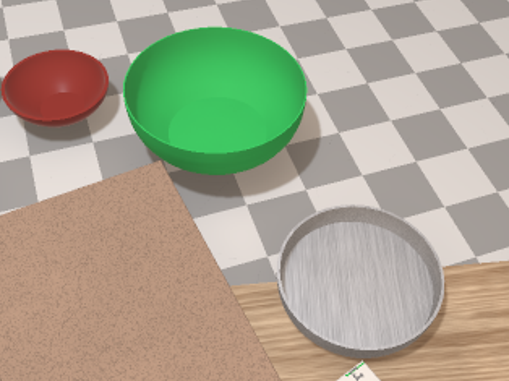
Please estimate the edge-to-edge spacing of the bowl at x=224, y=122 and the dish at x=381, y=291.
5.6 cm
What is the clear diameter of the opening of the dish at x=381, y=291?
11.6 cm
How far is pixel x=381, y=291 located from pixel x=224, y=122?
20.4 cm
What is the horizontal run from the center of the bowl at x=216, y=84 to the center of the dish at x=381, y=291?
18.3 cm
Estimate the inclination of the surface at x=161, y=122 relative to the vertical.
54 degrees
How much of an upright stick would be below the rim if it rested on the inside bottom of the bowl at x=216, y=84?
5.3 cm
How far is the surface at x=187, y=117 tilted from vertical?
89 degrees
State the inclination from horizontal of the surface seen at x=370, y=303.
0 degrees
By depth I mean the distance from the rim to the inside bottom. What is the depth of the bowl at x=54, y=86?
2.7 cm
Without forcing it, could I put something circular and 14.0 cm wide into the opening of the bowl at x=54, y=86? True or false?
false
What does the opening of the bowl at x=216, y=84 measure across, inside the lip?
14.2 cm
